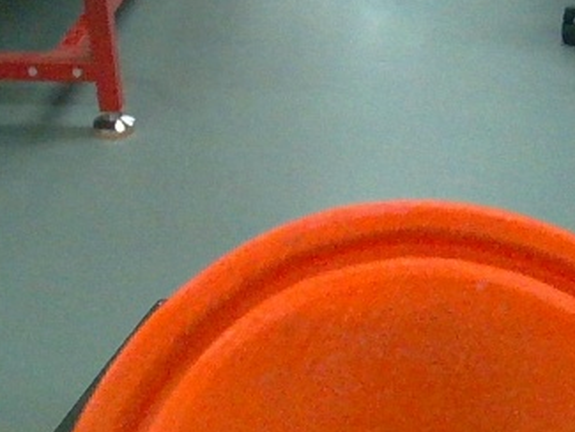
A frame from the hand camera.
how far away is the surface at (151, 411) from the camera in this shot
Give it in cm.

It's 10.6 centimeters away.

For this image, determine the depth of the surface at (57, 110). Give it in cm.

142.0 centimeters from the camera.

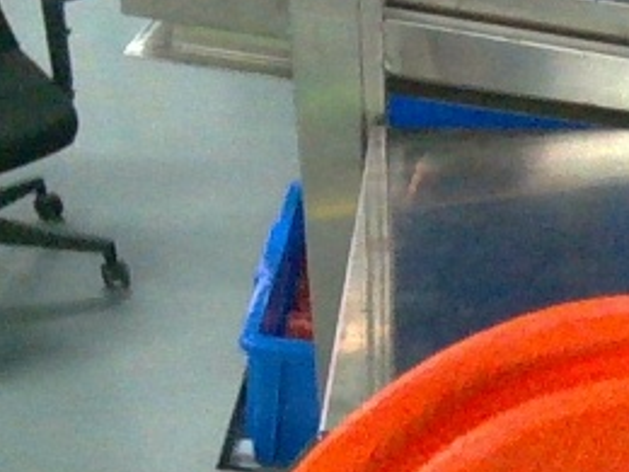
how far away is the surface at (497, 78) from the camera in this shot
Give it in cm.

It's 71.0 centimeters away.

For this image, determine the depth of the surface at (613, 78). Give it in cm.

69.8 centimeters from the camera.

